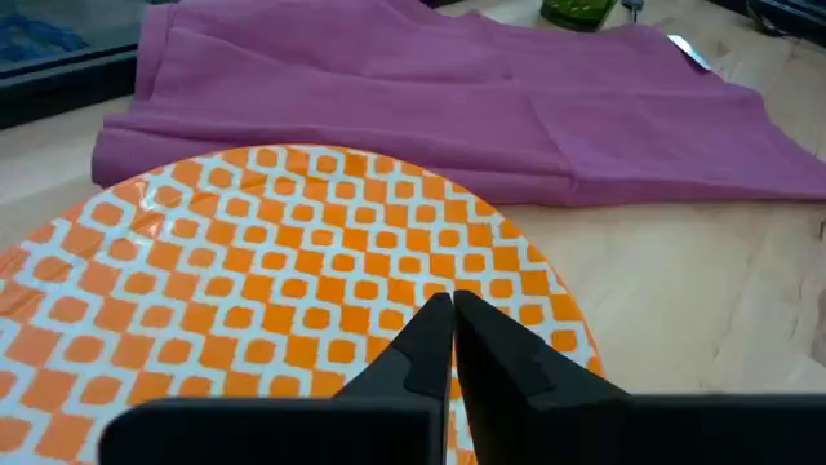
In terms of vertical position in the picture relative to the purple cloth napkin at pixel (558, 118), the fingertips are further down.
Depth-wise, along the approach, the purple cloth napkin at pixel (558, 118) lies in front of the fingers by 20.2 centimeters.
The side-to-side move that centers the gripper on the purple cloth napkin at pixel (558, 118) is 8.7 centimeters right.
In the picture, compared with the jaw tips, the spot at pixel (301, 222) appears higher.
